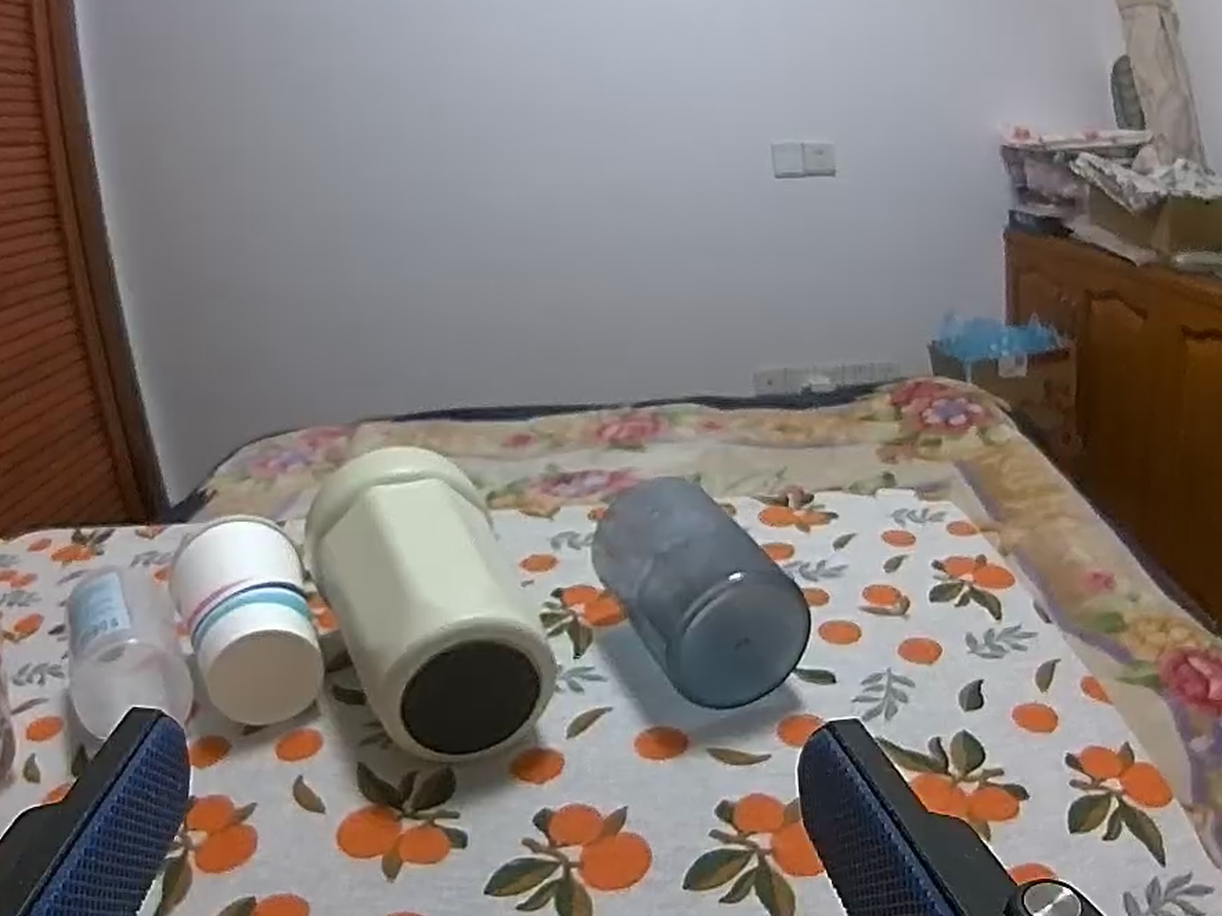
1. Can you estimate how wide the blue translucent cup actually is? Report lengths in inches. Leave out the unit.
2.4
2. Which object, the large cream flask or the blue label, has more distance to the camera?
blue label
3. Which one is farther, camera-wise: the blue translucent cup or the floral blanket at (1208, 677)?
floral blanket
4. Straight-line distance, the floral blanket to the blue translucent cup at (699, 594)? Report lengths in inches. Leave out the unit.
26.6
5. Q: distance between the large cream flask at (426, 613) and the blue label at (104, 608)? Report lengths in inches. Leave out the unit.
6.3
